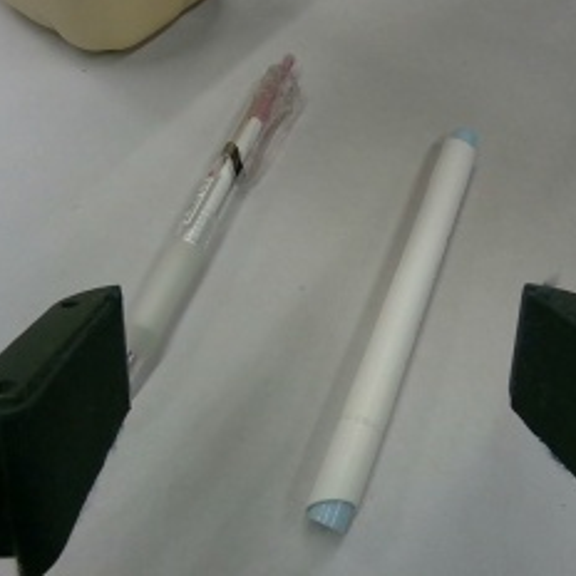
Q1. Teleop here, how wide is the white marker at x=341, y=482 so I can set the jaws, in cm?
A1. About 1.2 cm across.

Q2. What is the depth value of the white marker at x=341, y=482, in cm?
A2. Estimated at 14.2 cm.

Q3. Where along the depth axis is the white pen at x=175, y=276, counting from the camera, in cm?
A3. Maybe 17.4 cm.

